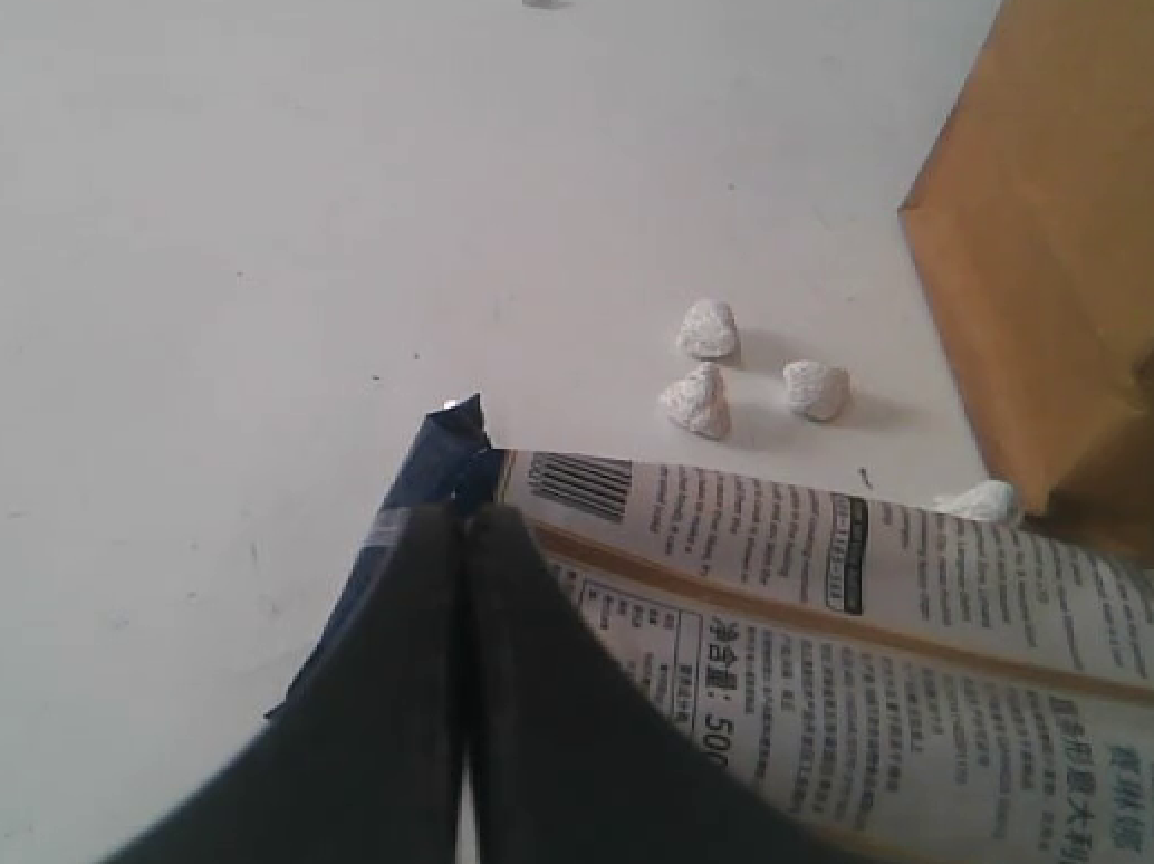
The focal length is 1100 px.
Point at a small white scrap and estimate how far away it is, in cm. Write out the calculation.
Location: (815, 385)
Edges: (786, 390), (849, 390)
Apparent size = 849 - 786 = 63 px
Actual size ≈ 1.6 cm
Distance = focal length * actual size / apparent size = 1100 * 1.6 / 63 = 27.9 cm
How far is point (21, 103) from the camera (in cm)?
38.7
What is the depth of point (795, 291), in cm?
33.2
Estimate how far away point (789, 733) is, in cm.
15.0
